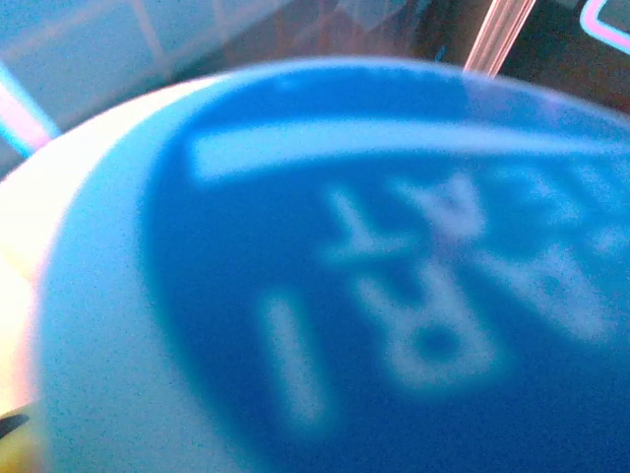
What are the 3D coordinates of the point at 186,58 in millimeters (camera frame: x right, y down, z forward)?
(-65, -89, 192)

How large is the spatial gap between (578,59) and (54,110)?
0.56 metres

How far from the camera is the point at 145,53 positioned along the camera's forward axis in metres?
0.17

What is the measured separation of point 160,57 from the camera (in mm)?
180

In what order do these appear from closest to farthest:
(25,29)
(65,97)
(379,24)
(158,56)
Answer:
(25,29), (65,97), (158,56), (379,24)

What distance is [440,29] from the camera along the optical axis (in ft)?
1.31

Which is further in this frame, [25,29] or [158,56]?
[158,56]

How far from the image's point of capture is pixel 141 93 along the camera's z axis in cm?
18.5

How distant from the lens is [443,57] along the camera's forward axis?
18.05 inches

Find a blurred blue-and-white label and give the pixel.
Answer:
(394, 296)

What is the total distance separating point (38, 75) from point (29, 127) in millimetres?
23

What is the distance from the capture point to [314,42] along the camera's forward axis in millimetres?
260

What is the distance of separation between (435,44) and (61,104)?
38.4 centimetres

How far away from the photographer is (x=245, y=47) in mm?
216

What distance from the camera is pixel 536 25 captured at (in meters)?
0.48

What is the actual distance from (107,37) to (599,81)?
55.0 cm

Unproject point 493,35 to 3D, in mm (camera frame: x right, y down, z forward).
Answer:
(234, -261, 496)

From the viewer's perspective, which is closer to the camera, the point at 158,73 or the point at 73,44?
the point at 73,44
